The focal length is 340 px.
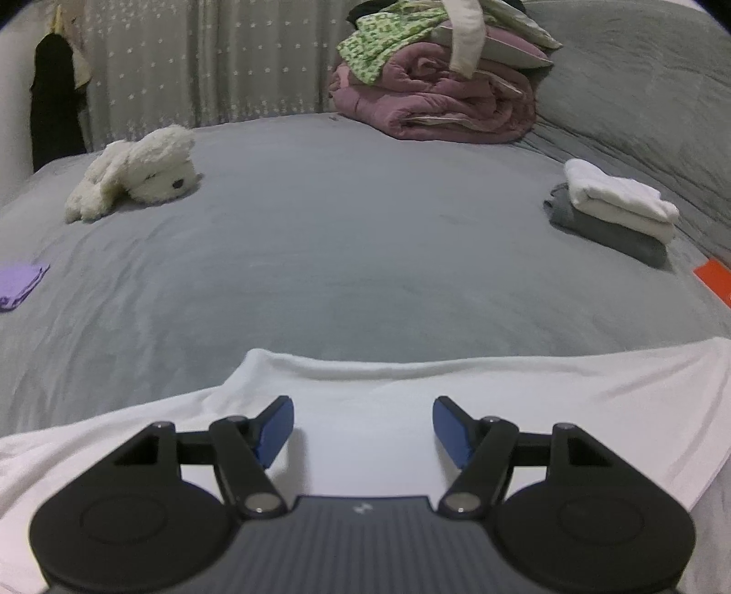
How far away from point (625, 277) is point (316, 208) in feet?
1.302

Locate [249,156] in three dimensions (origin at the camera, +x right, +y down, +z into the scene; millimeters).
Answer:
(-238, -343, 632)

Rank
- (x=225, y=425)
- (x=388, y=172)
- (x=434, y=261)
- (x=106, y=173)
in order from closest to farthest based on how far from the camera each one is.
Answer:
(x=225, y=425)
(x=434, y=261)
(x=106, y=173)
(x=388, y=172)

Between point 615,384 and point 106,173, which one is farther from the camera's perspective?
point 106,173

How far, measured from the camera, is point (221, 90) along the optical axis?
1631 mm

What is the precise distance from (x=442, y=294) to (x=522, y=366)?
9.7cm

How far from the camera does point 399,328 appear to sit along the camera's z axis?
0.802 feet

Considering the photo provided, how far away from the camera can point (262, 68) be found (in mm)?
1645

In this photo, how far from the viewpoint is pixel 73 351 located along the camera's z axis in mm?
201

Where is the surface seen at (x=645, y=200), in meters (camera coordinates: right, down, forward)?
(0.383, -0.166, 0.329)

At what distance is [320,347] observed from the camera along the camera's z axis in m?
0.226

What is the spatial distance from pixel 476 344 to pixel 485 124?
2.926 feet

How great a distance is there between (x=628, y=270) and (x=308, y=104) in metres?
2.159

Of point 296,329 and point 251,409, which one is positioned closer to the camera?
point 251,409

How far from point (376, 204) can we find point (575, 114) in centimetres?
78.5

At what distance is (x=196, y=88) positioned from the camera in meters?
1.568

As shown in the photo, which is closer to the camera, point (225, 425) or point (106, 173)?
point (225, 425)

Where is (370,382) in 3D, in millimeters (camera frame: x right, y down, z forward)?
(4, 34, 195)

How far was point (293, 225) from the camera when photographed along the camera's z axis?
0.371m

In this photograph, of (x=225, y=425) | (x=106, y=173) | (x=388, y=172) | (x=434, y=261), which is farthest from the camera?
(x=388, y=172)

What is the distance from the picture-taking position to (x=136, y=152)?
386 mm

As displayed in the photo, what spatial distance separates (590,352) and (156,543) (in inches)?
11.27

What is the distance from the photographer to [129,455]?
0.229 ft
